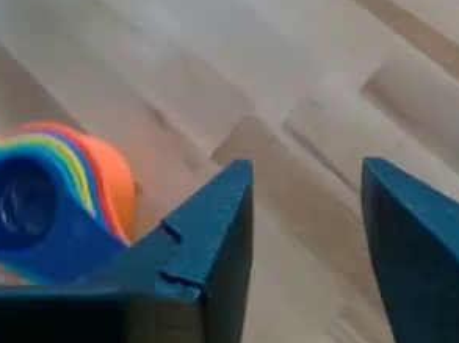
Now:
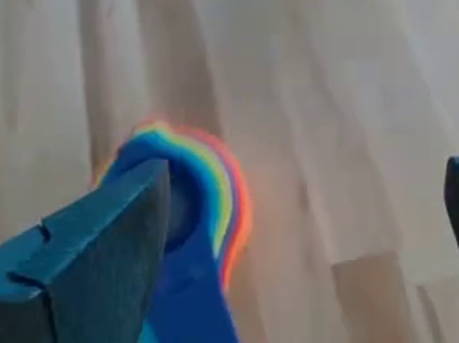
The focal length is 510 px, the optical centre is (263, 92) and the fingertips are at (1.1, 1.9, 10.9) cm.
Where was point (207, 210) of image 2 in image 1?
[59, 179]
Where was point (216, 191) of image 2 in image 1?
[61, 161]
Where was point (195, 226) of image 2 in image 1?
[58, 198]
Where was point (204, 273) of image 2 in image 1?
[86, 227]
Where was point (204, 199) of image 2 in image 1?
[51, 171]
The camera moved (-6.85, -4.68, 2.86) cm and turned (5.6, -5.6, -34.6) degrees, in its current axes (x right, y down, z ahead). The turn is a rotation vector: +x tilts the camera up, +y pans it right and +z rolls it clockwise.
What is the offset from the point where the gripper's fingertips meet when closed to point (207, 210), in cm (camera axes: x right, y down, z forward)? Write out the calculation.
Match in image 1: (59, 179)
Lens distortion: small
Without the rotation = (59, 179) rotated by (-5.6, 5.6, 34.6) degrees = (84, 110)
Shift in x = 84 - 207 = -123 px
Pixels from centre = 84 - 263 = -179 px
Depth = (focal length * move right - pixels from centre * move ahead) / shift = (510 * (-6.85) - (-179) * 2.86) / (-123) = (-3493.5 - (-511.94)) / (-123) = -2981.56 / (-123) = 24.2 cm
Right of the camera = (x - centre x) * depth / focal length = (207 - 263) * 24.2 / 510 = -2.7 cm
Down from the camera = (y - centre y) * depth / focal length = (210 - 92) * 24.2 / 510 = 5.6 cm
Offset = (right, down, depth) - fingertips = (-2.7, 5.6, 24.2) - (1.1, 1.9, 10.9) = (-3.8, 3.7, 13.3) cm
Would the fingertips close on that exact spot? no
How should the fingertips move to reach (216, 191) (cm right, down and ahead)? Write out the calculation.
Match in image 1: (61, 161)
Lens distortion: small
Without the rotation = (61, 161) rotated by (-5.6, 5.6, 34.6) degrees = (95, 96)
Shift in x = 95 - 216 = -121 px
Pixels from centre = 95 - 263 = -168 px
Depth = (focal length * move right - pixels from centre * move ahead) / shift = (510 * (-6.85) - (-168) * 2.86) / (-121) = (-3493.5 - (-480.48)) / (-121) = -3013.02 / (-121) = 24.9 cm
Right of the camera = (x - centre x) * depth / focal length = (216 - 263) * 24.9 / 510 = -2.3 cm
Down from the camera = (y - centre y) * depth / focal length = (191 - 92) * 24.9 / 510 = 4.8 cm
Offset = (right, down, depth) - fingertips = (-2.3, 4.8, 24.9) - (1.1, 1.9, 10.9) = (-3.4, 2.9, 14.0) cm
Would the fingertips close on that exact spot? no
